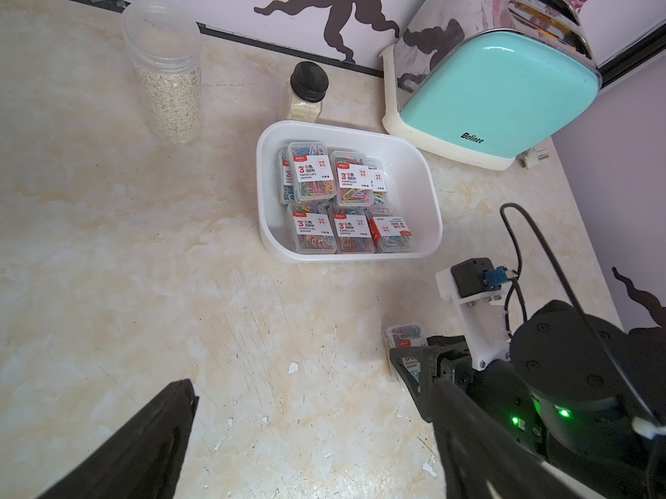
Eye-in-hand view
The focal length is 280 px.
Still short of the storage box at x=431, y=203 after the jaws advance 14 centimetres straight ahead?
A) No
B) Yes
Answer:
B
What's the left-right separation from the fingertips to the storage box at x=431, y=203?
A) right 17 centimetres
B) left 17 centimetres
Answer:
A
